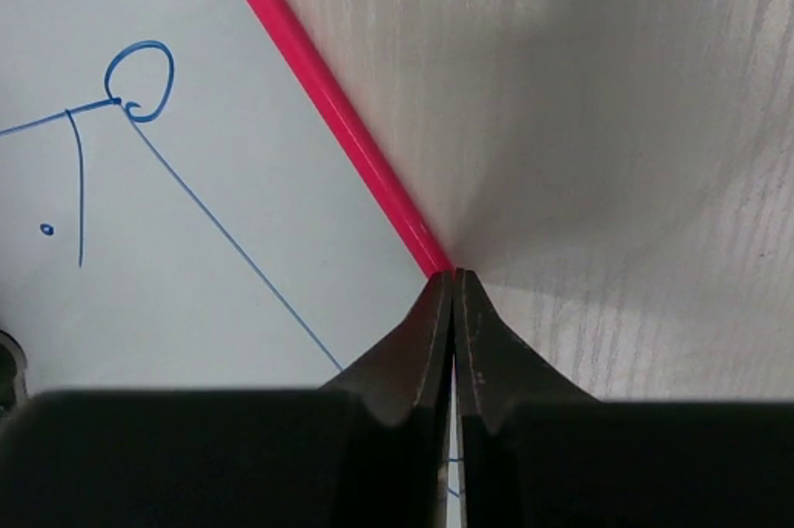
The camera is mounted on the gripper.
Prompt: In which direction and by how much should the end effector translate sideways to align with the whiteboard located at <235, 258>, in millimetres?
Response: left by 64

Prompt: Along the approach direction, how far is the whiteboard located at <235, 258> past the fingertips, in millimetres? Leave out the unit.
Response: 21

